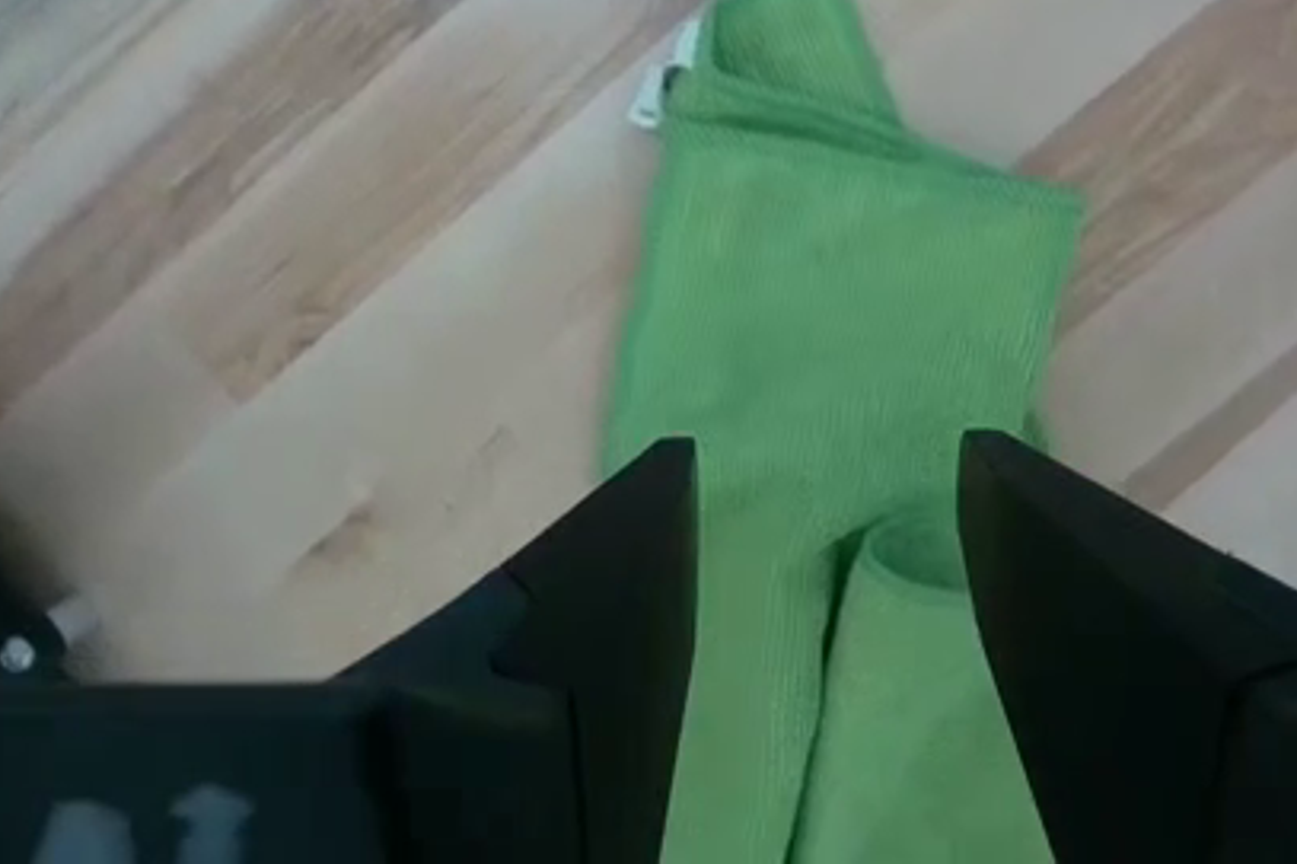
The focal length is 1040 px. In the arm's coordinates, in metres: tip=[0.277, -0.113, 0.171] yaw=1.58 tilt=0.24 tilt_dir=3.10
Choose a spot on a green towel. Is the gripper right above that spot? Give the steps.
Green towel: pixel (855, 269)
Going straight down, the gripper lands at: (760, 303)
Gap right in the image ≈ 0.025 m
Gap up in the image ≈ 0.009 m
Image right, in the arm's axes = (cos(yaw), sin(yaw)) = (cos(1.58), sin(1.58)) = (-0.009, 1.000)
Image up, in the arm's axes = (-sin(yaw), cos(yaw)) = (-1.000, -0.009)
Move = gap right × image right + gap up × image up = 0.025 × (-0.009, 1.000) + 0.009 × (-1.000, -0.009) = (-0.009, 0.025) m
New position = tip + move = (0.277, -0.113) + (-0.009, 0.025) = (0.268, -0.088) m
Length of the move = √((-0.009)² + 0.025²) = 0.027 m
Lined up (within 0.02 m)? 0.027 ≥ 0.02, so no
